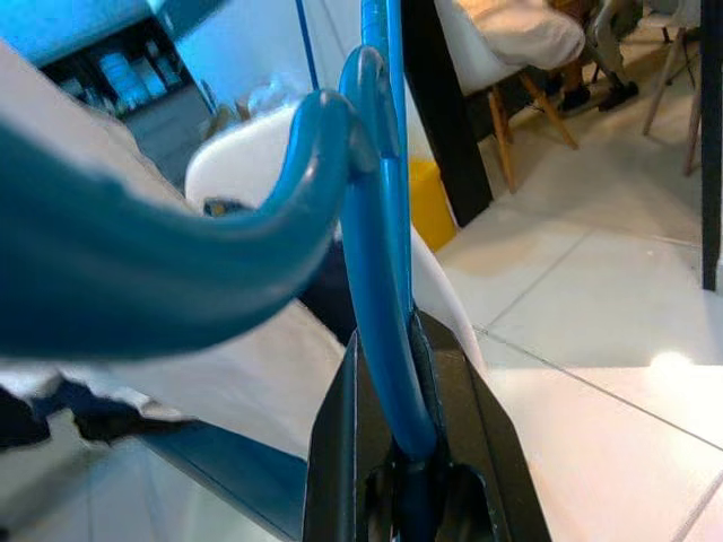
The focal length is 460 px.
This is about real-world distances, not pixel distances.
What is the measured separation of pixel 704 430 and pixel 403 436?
965 millimetres

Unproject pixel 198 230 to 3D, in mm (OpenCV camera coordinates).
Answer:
(-21, -4, 59)

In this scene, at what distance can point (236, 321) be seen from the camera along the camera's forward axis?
0.059 m

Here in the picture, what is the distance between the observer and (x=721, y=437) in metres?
0.770

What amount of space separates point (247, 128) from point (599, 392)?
2.688 feet

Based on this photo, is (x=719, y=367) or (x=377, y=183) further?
(x=719, y=367)

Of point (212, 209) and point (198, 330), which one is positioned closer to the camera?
point (198, 330)

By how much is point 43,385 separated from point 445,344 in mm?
352

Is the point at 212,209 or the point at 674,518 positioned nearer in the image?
the point at 212,209

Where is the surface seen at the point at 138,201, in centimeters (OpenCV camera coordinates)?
(-2.9, -0.8, 6.1)

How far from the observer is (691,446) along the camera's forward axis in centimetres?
77.7

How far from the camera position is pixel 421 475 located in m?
0.068

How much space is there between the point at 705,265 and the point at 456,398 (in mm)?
1104

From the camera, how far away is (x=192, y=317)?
5.7 cm

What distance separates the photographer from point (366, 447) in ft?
0.216

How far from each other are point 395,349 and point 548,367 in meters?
1.037

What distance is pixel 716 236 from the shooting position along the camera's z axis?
0.884m

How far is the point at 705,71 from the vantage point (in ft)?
2.548

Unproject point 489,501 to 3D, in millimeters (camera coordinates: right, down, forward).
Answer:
(17, 32, 61)

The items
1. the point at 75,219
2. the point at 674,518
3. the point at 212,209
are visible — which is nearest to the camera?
the point at 75,219

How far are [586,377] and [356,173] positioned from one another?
1026 mm

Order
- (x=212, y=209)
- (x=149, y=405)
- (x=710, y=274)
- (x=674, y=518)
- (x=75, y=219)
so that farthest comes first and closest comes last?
(x=710, y=274) > (x=674, y=518) > (x=212, y=209) > (x=149, y=405) > (x=75, y=219)

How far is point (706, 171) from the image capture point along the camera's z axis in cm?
84.7
